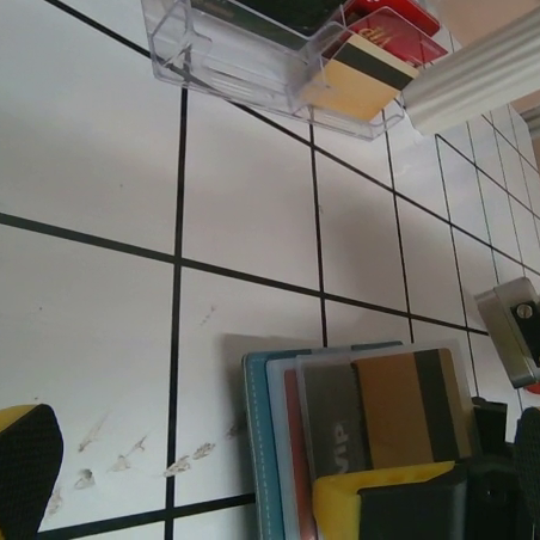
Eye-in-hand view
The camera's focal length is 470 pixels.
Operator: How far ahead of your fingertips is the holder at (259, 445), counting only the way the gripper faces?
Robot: Roughly 2.7 in.
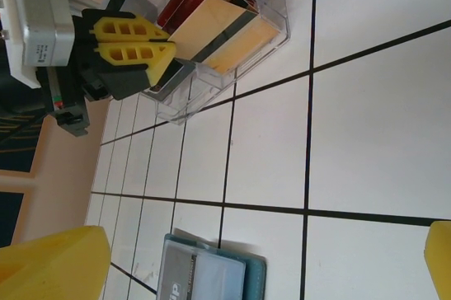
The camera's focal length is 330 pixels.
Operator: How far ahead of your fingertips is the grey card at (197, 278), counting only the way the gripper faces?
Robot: Roughly 4.6 in.
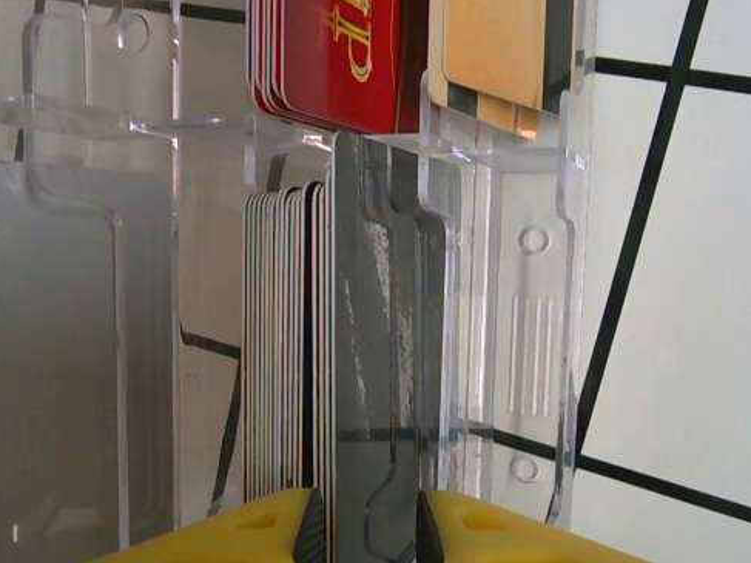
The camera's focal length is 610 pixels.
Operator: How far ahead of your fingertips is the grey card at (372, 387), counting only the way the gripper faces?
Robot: Roughly 0.7 in.
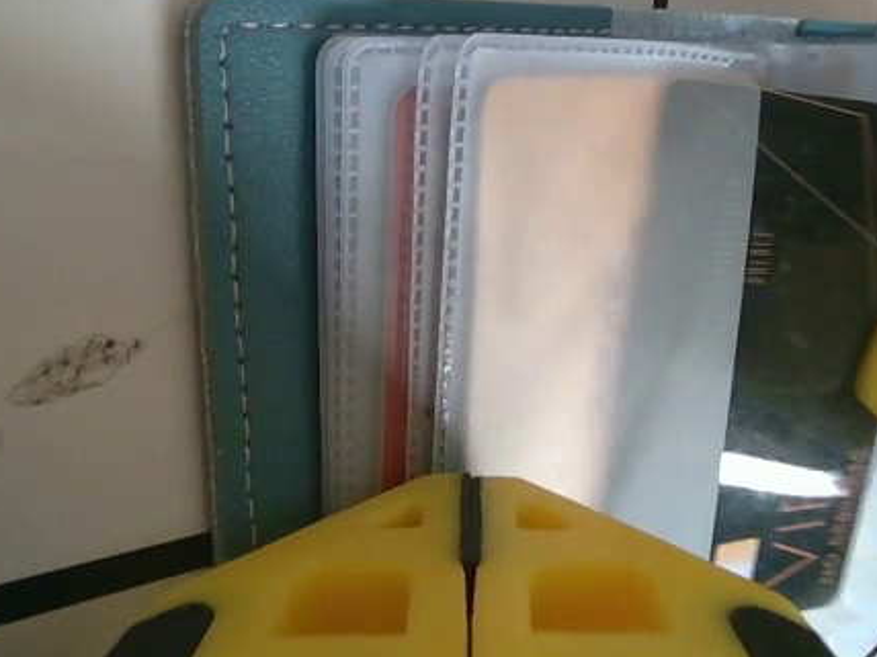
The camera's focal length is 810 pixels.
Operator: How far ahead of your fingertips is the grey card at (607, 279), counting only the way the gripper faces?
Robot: Roughly 0.7 in.
